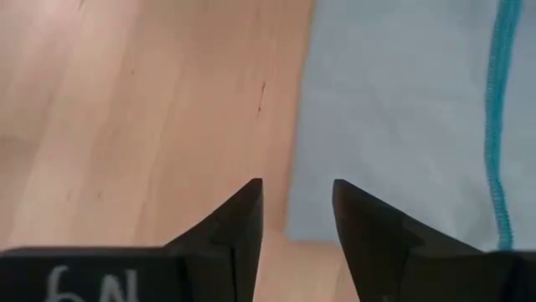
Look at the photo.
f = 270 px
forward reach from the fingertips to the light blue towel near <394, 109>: 83 mm
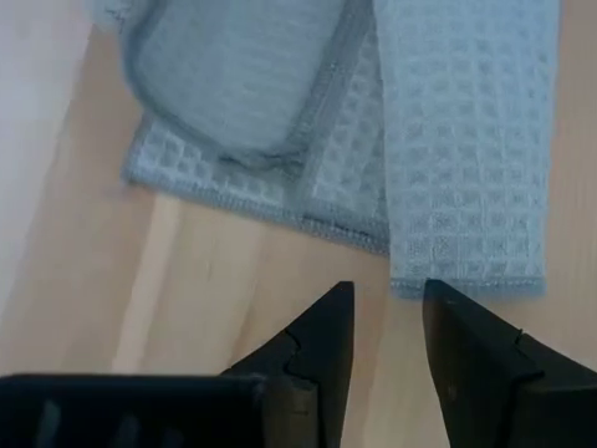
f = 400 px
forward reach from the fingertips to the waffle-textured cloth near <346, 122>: 62 mm
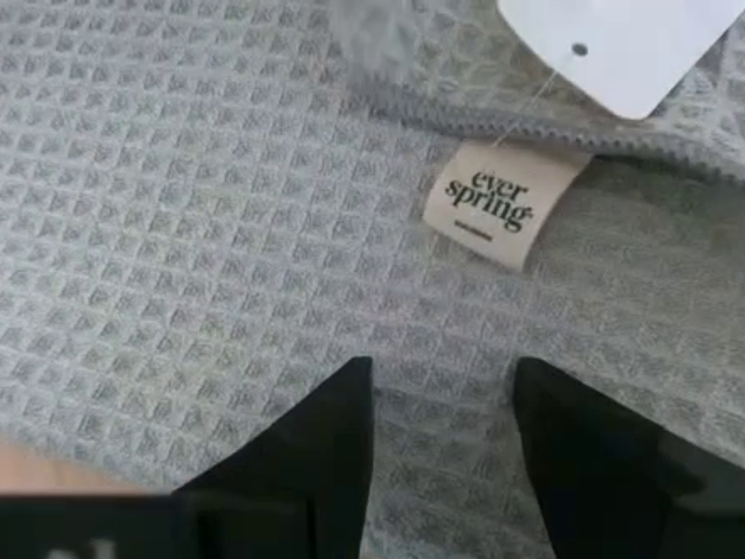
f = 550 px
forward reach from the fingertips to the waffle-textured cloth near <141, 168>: 36 mm
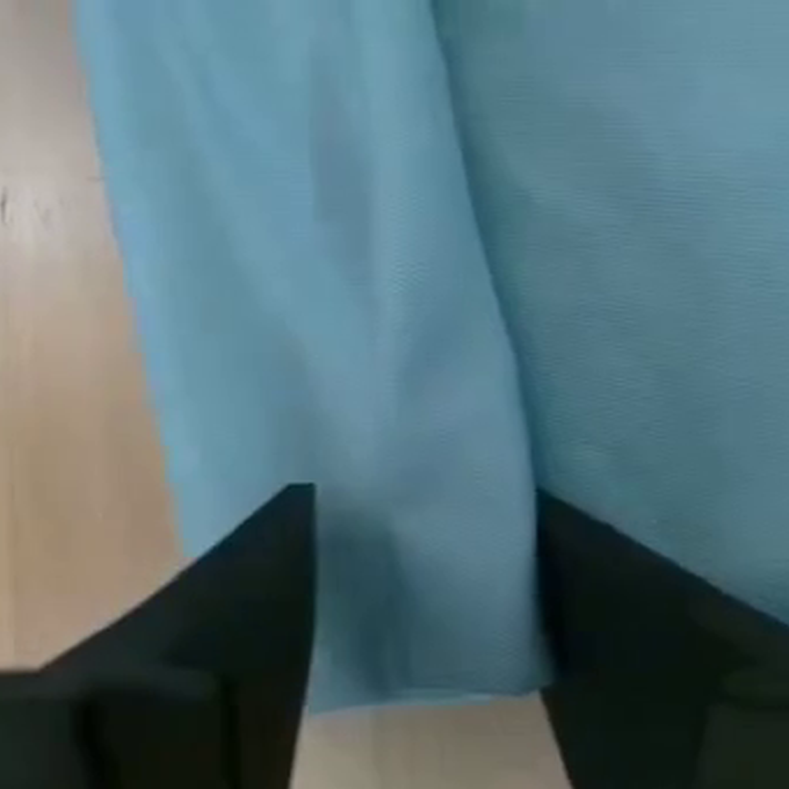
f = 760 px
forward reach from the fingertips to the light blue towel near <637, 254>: 6 mm
